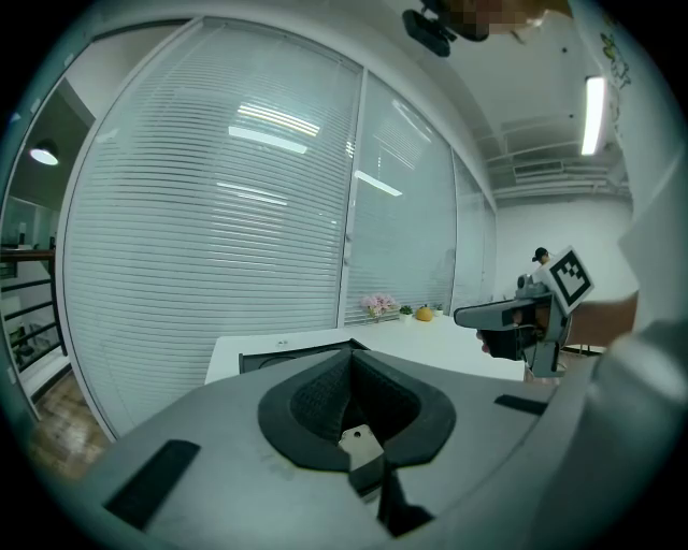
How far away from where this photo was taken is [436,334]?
0.65m

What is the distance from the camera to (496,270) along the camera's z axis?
272.5 cm

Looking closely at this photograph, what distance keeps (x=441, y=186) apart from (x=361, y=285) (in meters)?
1.14

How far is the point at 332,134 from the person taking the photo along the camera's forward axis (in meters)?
0.59

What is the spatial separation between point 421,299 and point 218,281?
107.4 cm

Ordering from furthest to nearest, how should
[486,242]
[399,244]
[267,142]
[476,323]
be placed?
[486,242] → [399,244] → [267,142] → [476,323]

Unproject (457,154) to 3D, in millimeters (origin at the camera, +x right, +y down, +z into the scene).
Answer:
(1281, -1395, 1411)

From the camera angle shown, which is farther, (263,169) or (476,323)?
(263,169)

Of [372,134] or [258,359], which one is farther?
[372,134]

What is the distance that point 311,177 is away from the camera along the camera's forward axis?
22.08 inches

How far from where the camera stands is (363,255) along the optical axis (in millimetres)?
711

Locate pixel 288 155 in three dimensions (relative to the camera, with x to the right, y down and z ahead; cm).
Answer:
(-21.7, -44.2, 50.4)

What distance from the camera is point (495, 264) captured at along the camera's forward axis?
2646 millimetres

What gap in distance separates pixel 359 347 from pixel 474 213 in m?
2.29

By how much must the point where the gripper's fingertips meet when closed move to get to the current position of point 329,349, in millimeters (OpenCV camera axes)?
(-46, 110, 218)

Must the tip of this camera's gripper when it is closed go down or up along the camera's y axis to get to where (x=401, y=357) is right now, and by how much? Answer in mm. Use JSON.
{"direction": "down", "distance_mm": 203}

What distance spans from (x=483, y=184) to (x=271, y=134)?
3156 millimetres

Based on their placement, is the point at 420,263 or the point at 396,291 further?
the point at 420,263

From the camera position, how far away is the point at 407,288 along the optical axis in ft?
2.98

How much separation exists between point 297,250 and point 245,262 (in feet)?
0.58

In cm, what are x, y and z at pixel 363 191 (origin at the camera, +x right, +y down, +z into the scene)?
(7.6, -37.6, 69.2)

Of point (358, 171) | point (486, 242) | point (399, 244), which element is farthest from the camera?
point (486, 242)

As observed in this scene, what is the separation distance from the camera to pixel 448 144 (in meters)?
1.31

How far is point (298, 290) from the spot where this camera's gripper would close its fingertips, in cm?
49.1

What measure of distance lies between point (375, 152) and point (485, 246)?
93.71 inches

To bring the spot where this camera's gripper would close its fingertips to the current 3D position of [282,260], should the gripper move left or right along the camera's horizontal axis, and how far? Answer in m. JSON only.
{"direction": "left", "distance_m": 0.229}

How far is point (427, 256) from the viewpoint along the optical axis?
3.331 feet
